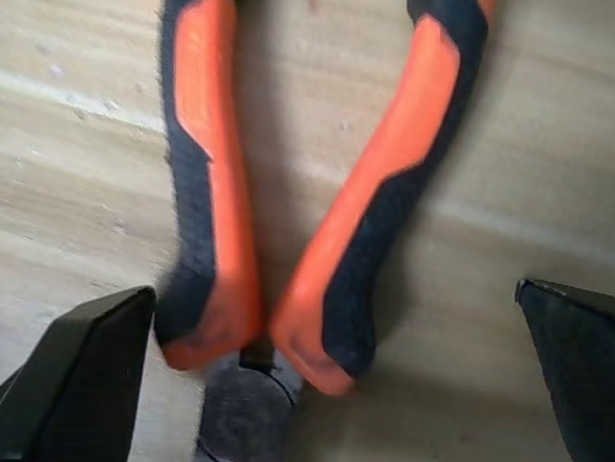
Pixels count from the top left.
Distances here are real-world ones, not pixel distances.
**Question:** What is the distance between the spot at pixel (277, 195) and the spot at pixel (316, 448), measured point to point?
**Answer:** 4.8cm

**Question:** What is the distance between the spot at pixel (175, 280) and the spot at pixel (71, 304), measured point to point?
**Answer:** 2.5cm

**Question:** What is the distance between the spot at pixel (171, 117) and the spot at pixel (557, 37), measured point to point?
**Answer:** 7.4cm

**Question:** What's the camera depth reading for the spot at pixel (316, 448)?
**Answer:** 10.3cm

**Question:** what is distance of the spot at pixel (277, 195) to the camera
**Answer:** 10.6cm

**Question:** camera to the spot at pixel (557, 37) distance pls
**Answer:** 10.9cm

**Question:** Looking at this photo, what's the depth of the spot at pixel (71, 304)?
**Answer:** 10.8cm

